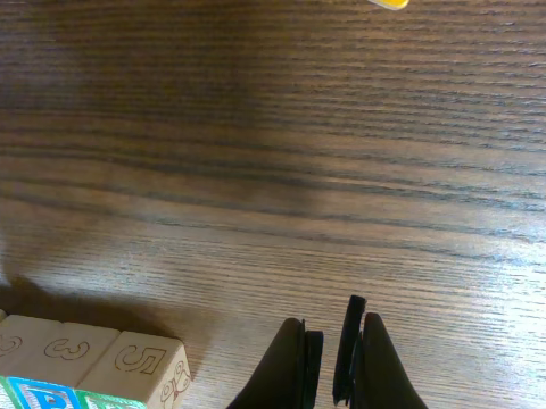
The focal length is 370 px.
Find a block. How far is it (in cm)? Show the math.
Location: (137, 378)
Edge pixels: (91, 370), (188, 370)
Size in pixels = 188 - 91 = 97 px
Real size ≈ 3.8 cm
Distance from the camera = focal length * real size / size in pixels = 370 * 3.8 / 97 = 14.5 cm
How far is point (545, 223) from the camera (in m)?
0.109
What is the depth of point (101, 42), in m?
0.110
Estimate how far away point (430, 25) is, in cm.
9.3
